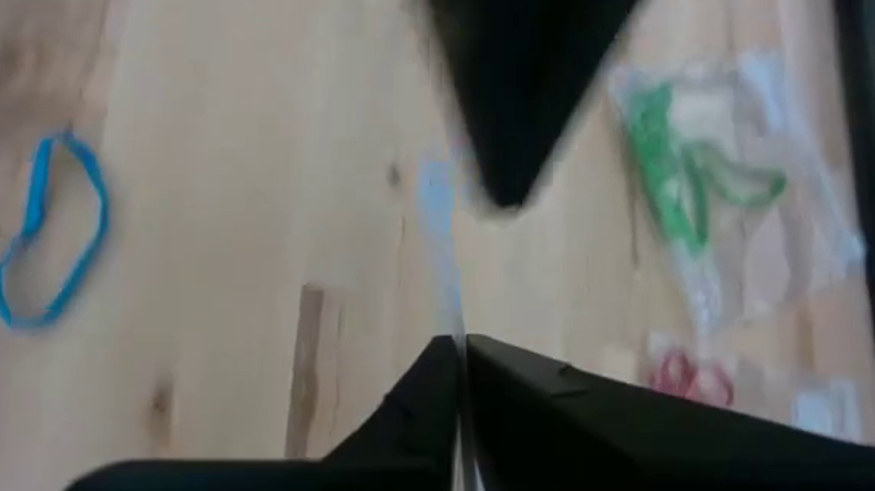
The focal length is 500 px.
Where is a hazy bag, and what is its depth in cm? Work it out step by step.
Position in the image: (763, 240)
Edge pixels: (694, 68), (786, 300)
Span in pixels = √((786 − 694)² + (300 − 68)²) = 250 px
Physical span ≈ 15.4 cm
Depth = focal length × physical span / span in pixels = 500 × 15.4 / 250 = 30.8 cm
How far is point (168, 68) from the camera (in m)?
0.22
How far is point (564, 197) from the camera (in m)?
0.27
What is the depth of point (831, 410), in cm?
29.3
